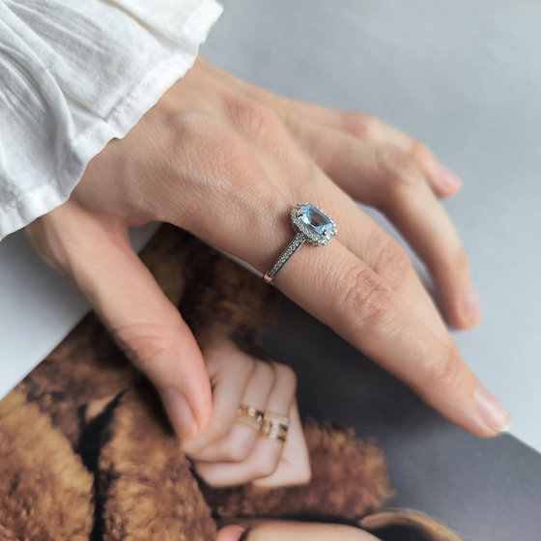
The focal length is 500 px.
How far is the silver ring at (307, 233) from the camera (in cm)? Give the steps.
Edges: (263, 276), (336, 226)
True size: about 2.2 cm
Size in the image = sqrt((336 - 263)^2 + (276 - 226)^2) = 88 px
Depth = focal length * true size / size in the image = 500 * 2.2 / 88 = 12.5 cm
